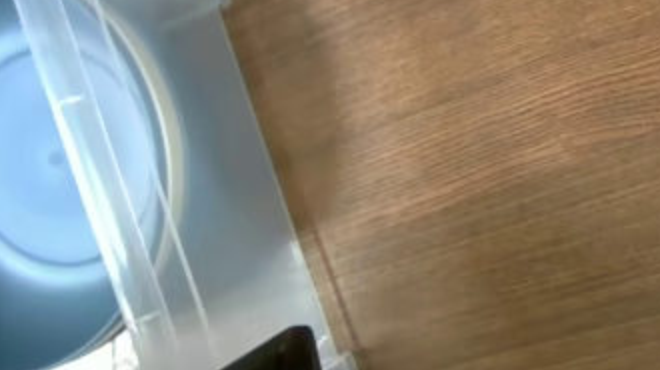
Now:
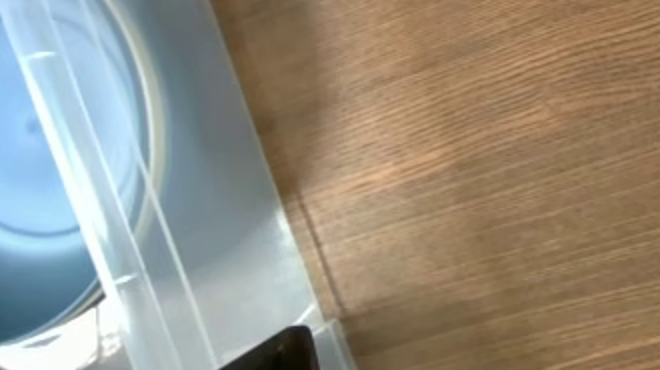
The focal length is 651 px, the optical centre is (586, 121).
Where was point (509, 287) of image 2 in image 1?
[521, 319]
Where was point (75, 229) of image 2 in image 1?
[97, 258]
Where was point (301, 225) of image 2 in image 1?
[316, 258]
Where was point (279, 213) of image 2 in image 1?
[294, 246]
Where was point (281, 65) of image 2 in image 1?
[298, 100]
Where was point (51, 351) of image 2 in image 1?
out of view
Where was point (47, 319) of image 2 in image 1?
[67, 352]
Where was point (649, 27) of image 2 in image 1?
[658, 62]
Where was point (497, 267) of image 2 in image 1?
[509, 299]
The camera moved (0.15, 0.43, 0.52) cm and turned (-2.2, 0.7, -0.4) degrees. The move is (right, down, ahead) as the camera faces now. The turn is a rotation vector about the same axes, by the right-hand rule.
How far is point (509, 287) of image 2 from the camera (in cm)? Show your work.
Match in image 1: (521, 319)
Lens distortion: small
With the camera's turn undone = (521, 319) rotated by (2.2, -0.7, 0.4) degrees = (512, 292)
Parallax in y = 292 − 287 = 5 px, too small to triangulate
Depth ≈ 33.9 cm
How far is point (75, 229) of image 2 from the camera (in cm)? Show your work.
Match in image 1: (97, 258)
Lens distortion: too large to triangulate
Depth ≈ 33.9 cm
